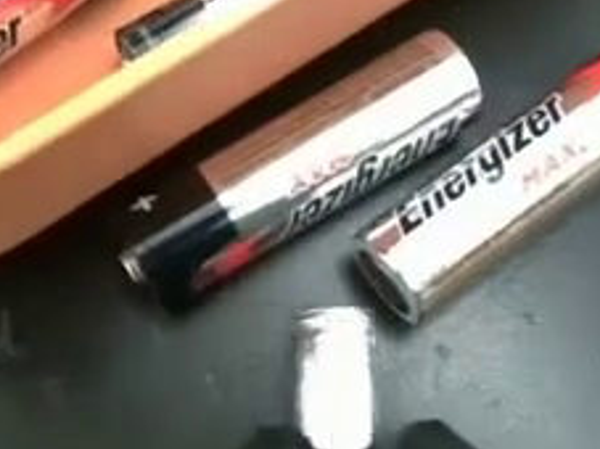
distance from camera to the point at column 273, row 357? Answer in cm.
11.5 centimeters
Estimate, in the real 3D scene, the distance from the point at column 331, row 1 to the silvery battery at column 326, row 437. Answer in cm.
5.1 centimeters
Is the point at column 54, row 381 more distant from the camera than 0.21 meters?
no
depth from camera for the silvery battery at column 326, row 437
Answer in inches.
4.1 inches
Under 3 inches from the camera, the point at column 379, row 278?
no
